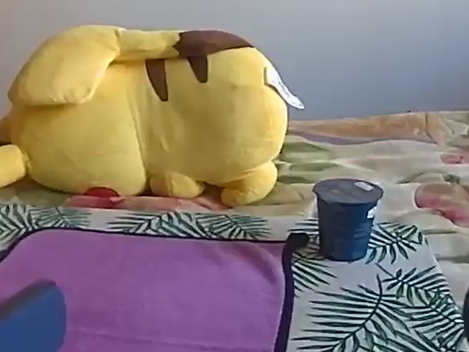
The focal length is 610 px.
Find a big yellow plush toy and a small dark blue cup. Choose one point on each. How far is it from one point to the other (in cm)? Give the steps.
Big yellow plush toy: at (171, 113), depth ≈ 76.8 cm
Small dark blue cup: at (348, 202), depth ≈ 56.1 cm
Gap across the image ≈ 21.9 cm
Depth gap = 76.8 - 56.1 = 20.7 cm
Total distance = sqrt(gap across the image^2 + depth gap^2) = sqrt(21.9^2 + 20.7^2) = 30.1 cm
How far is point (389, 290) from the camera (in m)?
0.523
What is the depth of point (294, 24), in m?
1.749
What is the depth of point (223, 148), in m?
0.763
